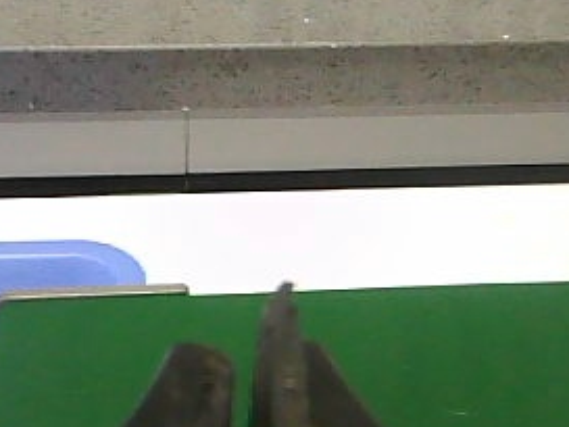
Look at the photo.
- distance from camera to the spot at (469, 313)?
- roughly 40.7 centimeters
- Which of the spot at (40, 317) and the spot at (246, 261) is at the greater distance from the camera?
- the spot at (246, 261)
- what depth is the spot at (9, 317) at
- roughly 39.7 centimeters
